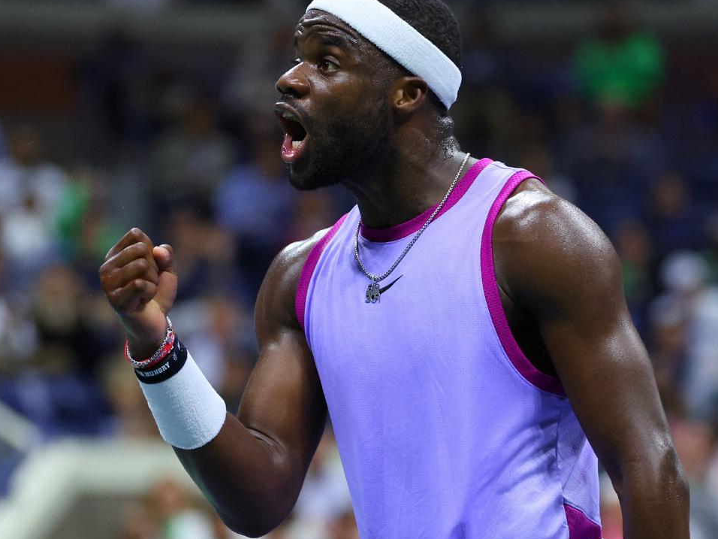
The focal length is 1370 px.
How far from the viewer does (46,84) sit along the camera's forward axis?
14.2 meters

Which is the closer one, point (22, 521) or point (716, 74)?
point (22, 521)

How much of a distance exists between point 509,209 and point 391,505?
68 centimetres

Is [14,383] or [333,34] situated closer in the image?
[333,34]

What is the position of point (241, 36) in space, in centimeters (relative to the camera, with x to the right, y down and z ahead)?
(-123, -244, 1426)

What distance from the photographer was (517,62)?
13.5 meters

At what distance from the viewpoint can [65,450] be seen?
8602 mm

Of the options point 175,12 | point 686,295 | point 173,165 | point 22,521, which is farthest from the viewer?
point 175,12

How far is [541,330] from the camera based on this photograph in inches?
110

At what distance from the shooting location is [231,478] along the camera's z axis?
9.79 feet

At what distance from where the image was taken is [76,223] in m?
11.0

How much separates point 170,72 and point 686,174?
4937 millimetres

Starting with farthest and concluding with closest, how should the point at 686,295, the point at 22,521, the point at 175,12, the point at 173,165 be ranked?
the point at 175,12 → the point at 173,165 → the point at 686,295 → the point at 22,521

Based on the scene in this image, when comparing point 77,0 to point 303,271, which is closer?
point 303,271

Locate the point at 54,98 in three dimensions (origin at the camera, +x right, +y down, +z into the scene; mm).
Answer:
(-3183, -1782, 14181)

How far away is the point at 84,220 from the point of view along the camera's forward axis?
33.0 ft

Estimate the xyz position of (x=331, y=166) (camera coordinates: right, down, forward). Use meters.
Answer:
(-0.06, -0.23, 3.00)

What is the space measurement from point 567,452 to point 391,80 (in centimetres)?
90

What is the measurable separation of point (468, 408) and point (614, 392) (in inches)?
12.6

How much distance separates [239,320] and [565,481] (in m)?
6.92

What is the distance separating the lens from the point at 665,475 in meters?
2.66

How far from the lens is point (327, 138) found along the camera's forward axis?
2984 mm

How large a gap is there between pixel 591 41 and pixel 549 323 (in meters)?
10.6
